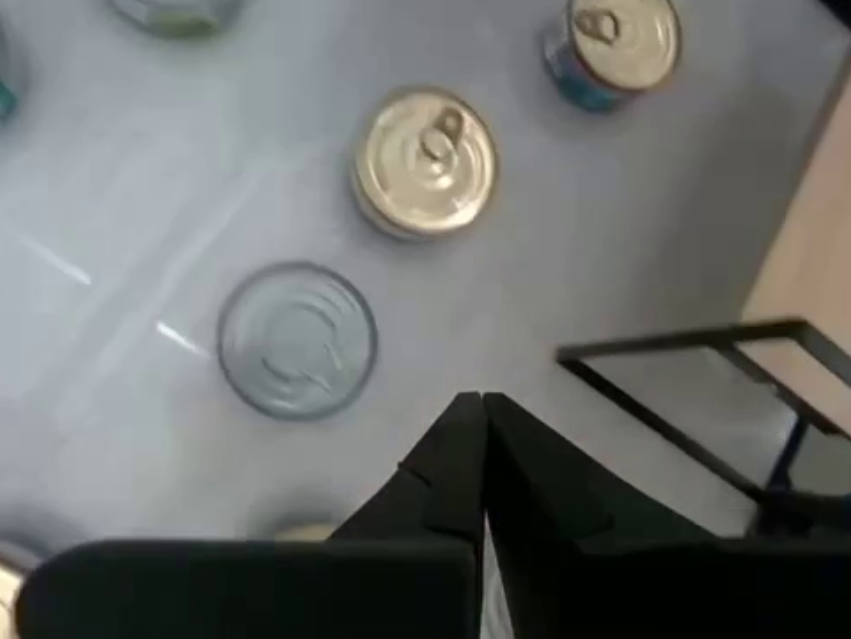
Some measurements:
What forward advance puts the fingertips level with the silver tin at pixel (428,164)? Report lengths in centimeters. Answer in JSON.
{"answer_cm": 24.8}
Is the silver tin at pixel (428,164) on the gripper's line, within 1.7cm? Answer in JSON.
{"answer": false}
